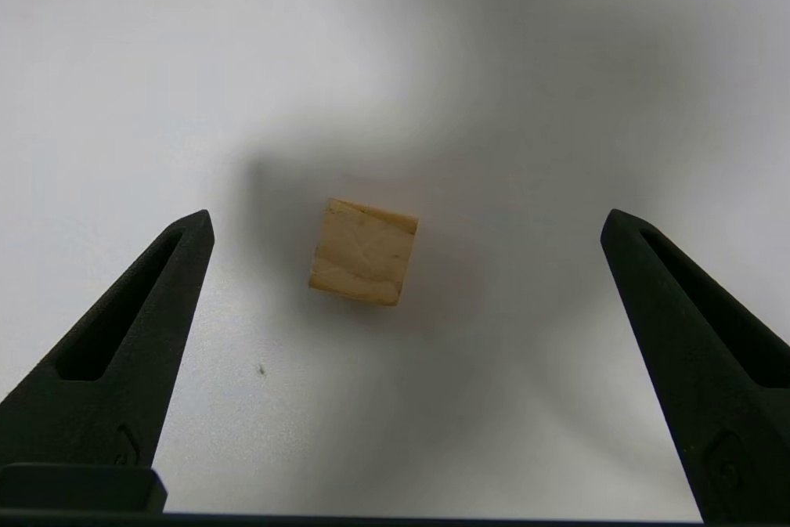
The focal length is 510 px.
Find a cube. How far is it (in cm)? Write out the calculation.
Location: (364, 250)
Endpoints: (318, 242), (408, 264)
Size in pixels = √((408 - 318)² + (264 - 242)²) = 93 px
True size ≈ 2.5 cm
Distance from the camera = focal length · true size / size in pixels = 510 · 2.5 / 93 = 13.7 cm
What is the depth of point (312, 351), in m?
0.17
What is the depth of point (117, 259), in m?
0.17
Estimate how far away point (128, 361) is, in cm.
7.5
